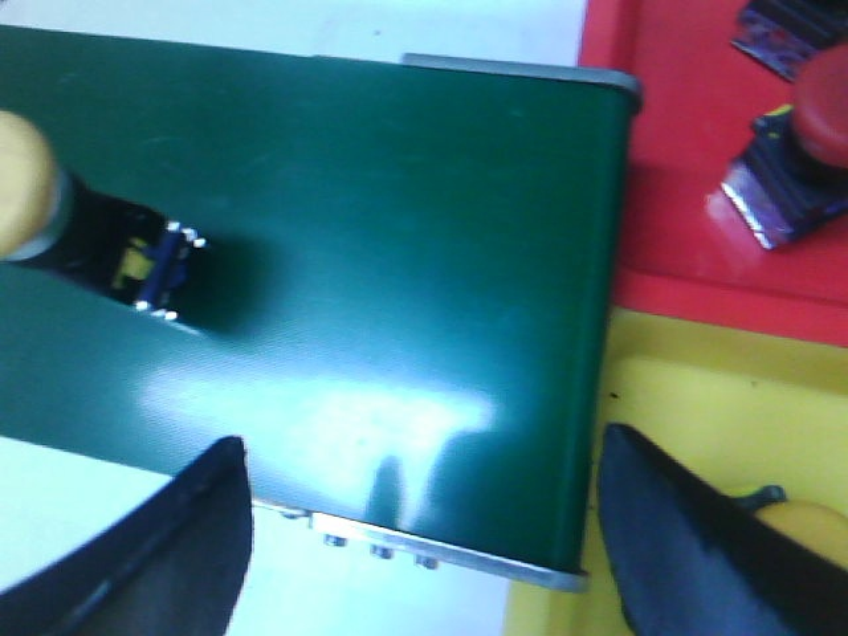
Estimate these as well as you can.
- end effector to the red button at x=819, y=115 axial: 10.3 cm.
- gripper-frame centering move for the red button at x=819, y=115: 11.3 cm right, 5.4 cm up.
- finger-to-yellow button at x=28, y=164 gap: 10.9 cm.
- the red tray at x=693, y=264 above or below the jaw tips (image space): Above.
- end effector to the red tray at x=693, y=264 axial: 15.2 cm.
